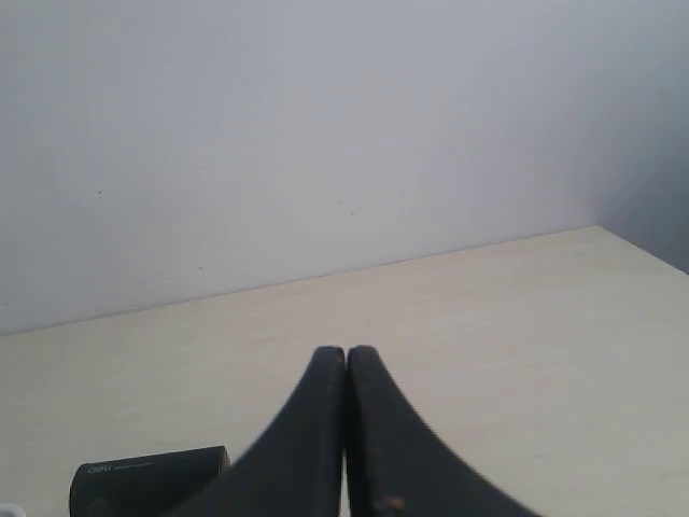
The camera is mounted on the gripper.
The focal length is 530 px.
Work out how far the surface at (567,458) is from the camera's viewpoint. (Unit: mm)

That's 384 mm.

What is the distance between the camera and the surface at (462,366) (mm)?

497 mm or so.

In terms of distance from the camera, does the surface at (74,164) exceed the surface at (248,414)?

yes

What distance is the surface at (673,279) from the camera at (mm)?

About 588 mm.

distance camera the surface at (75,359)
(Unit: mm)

I'd estimate 604 mm.

